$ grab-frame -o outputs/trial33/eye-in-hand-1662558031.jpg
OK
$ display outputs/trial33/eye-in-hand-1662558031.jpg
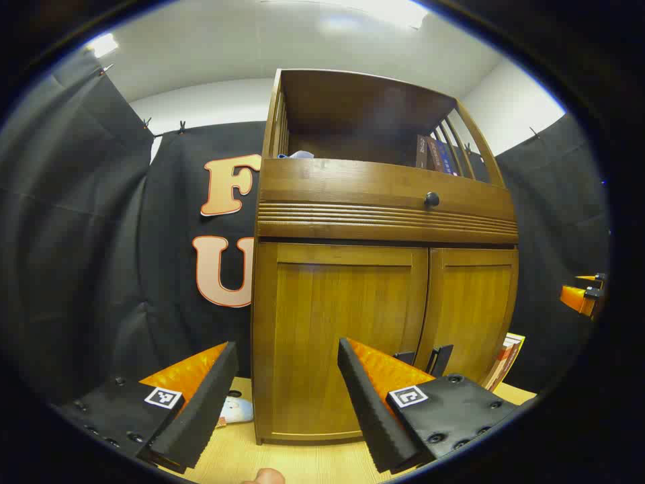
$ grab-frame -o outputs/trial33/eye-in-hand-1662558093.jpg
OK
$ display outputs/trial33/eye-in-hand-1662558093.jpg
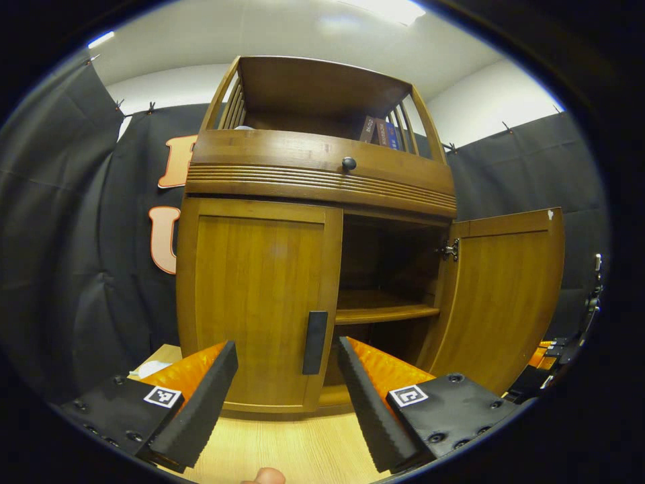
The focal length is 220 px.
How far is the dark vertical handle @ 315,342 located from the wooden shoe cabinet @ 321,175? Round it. About 0.32 m apart.
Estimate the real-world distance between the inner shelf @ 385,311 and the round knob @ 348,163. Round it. Estimated: 0.35 m.
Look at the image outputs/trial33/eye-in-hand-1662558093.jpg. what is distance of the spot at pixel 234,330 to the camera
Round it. Roughly 0.30 m from the viewpoint.
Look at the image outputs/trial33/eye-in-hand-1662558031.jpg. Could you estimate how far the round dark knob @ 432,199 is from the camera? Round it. 0.35 m.
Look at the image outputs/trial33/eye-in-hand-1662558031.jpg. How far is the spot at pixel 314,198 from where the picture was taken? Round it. That's 0.34 m.
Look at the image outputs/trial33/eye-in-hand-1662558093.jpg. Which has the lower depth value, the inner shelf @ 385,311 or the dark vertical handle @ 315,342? The dark vertical handle, it seems.
